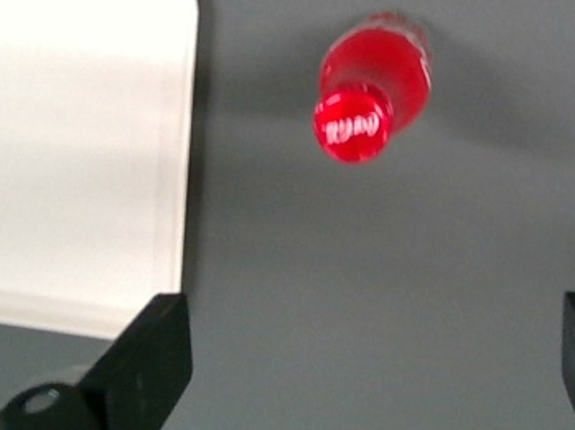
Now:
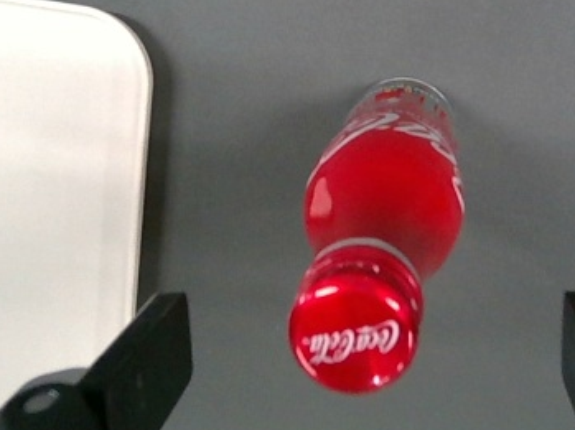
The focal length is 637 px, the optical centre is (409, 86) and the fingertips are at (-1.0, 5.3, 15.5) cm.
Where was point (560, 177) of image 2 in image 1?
[514, 84]
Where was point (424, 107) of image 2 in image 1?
[405, 23]
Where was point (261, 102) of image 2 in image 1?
[282, 29]
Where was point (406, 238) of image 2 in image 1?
[387, 88]
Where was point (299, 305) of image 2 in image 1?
[318, 109]
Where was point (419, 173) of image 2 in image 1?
[396, 53]
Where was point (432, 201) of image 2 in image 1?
[407, 74]
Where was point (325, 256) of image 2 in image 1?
[334, 85]
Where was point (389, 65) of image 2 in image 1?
out of view
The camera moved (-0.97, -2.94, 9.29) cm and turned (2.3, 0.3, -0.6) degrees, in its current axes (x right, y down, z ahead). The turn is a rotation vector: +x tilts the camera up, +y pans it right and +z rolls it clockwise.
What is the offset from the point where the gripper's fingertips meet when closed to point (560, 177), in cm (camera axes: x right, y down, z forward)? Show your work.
Same point in image 1: (514, 84)
Lens distortion: small
Corrected for the turn = (514, 84) rotated by (-2.3, -0.3, 0.6) degrees = (511, 111)
Parallax in y = 111 − 177 = -66 px
Pixels from centre = 111 − 86 = 25 px
Depth = (focal length × move down − pixels from centre × move ahead) ÷ parallax = (637 × (-2.94) − 25 × 9.29) ÷ (-66) = (-1872.78 − 232.25) ÷ (-66) = -2105.03 ÷ (-66) = 31.9 cm
Right of the camera = (x − centre x) × depth ÷ focal length = (560 − 409) × 31.9 ÷ 637 = 7.6 cm
Down from the camera = (y − centre y) × depth ÷ focal length = (177 − 86) × 31.9 ÷ 637 = 4.6 cm
From the fingertips = (right, down, depth) − fingertips = (7.6, 4.6, 31.9) − (-1.0, 5.3, 15.5) = (8.6, -0.7, 16.4) cm
Is that point where the fingertips would close? no
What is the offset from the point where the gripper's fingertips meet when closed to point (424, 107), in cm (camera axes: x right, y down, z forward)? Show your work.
Same point in image 1: (405, 23)
Lens distortion: small
Corrected for the turn = (405, 23) rotated by (-2.3, -0.3, 0.6) degrees = (402, 49)
Parallax in y = 49 − 107 = -58 px
Pixels from centre = 49 − 86 = -37 px
Depth = (focal length × move down − pixels from centre × move ahead) ÷ parallax = (637 × (-2.94) − (-37) × 9.29) ÷ (-58) = (-1872.78 − (-343.73)) ÷ (-58) = -1529.05 ÷ (-58) = 26.4 cm
Right of the camera = (x − centre x) × depth ÷ focal length = (424 − 409) × 26.4 ÷ 637 = 0.6 cm
Down from the camera = (y − centre y) × depth ÷ focal length = (107 − 86) × 26.4 ÷ 637 = 0.9 cm
From the fingertips = (right, down, depth) − fingertips = (0.6, 0.9, 26.4) − (-1.0, 5.3, 15.5) = (1.6, -4.4, 10.9) cm
Is that point where the fingertips would close? no
